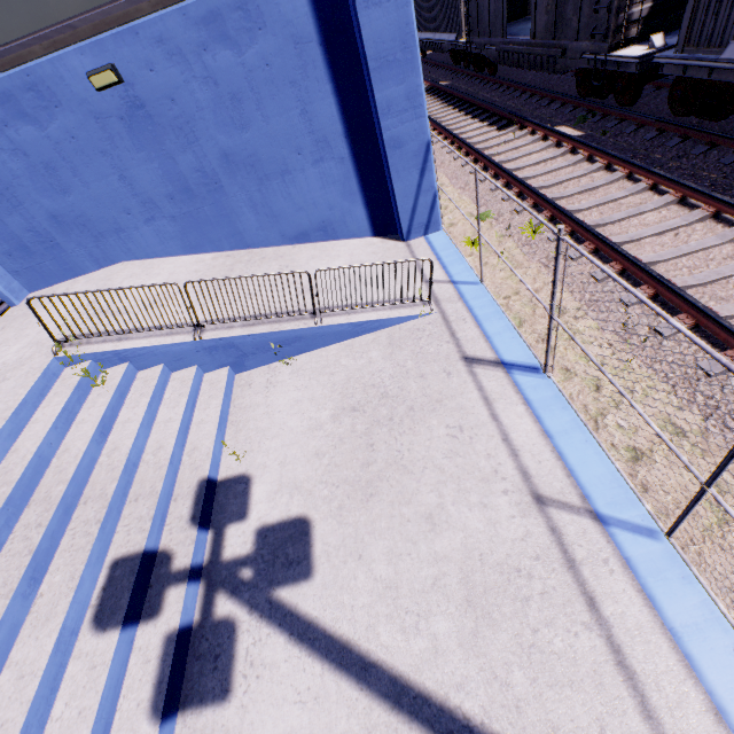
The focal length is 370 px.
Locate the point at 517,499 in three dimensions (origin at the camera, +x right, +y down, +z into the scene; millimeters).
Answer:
(1681, 1476, 4090)

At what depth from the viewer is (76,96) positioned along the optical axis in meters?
6.66

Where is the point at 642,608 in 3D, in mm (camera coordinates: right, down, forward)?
(2399, 2099, 3191)

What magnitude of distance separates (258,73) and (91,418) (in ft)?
22.0

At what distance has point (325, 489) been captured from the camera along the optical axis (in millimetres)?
4812

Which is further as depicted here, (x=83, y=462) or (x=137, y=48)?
(x=137, y=48)

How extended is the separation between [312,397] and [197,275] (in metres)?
4.30

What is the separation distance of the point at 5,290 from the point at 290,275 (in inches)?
260

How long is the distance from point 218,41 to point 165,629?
888 centimetres

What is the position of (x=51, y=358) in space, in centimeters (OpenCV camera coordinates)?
(-533, -15, 619)

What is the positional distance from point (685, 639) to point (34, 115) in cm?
1169

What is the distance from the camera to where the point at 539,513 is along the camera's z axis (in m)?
3.93

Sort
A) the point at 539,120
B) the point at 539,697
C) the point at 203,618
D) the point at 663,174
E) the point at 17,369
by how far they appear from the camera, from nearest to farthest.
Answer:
the point at 539,697, the point at 203,618, the point at 17,369, the point at 663,174, the point at 539,120

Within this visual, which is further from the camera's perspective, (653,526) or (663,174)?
(663,174)

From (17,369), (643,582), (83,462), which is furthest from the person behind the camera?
(17,369)

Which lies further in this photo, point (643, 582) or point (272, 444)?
point (272, 444)

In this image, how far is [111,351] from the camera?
629cm

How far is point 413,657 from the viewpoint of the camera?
11.1ft

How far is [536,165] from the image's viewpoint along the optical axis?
9875 millimetres

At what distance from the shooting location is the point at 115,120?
697cm

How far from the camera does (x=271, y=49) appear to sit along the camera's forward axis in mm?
6617

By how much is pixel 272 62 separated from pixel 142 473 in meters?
7.40

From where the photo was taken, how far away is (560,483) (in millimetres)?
4090
